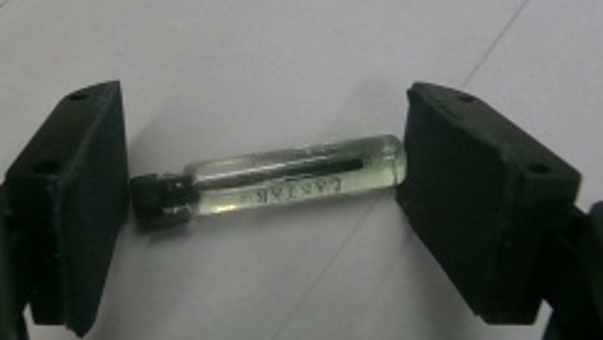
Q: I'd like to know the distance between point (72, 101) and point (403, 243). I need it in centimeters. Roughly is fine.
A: 7
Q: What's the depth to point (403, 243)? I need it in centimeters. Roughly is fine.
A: 11
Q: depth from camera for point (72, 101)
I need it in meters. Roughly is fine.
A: 0.09
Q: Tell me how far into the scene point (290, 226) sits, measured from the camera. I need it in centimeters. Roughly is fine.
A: 11
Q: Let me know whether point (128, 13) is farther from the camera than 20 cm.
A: no
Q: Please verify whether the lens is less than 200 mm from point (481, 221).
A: yes
